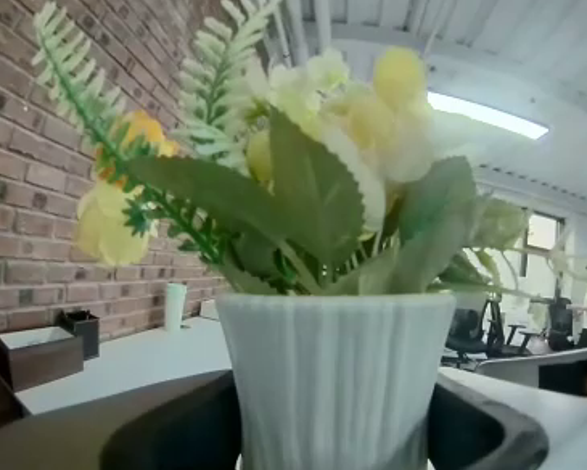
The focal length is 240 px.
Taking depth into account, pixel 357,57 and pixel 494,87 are 1.203 meters apart.
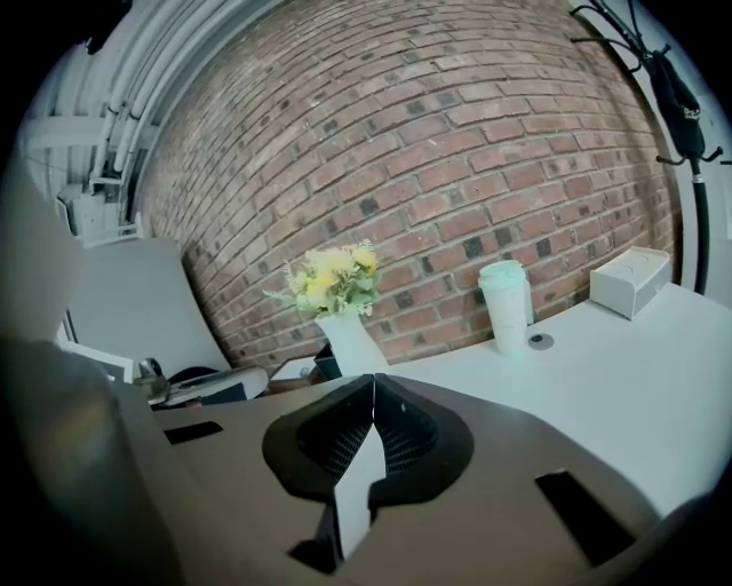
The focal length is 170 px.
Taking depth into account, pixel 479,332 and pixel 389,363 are 0.263 meters apart.
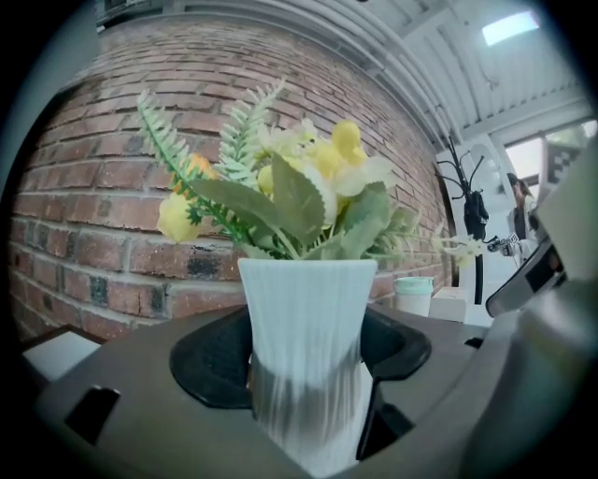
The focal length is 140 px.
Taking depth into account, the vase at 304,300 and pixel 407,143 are 1.082 meters apart.
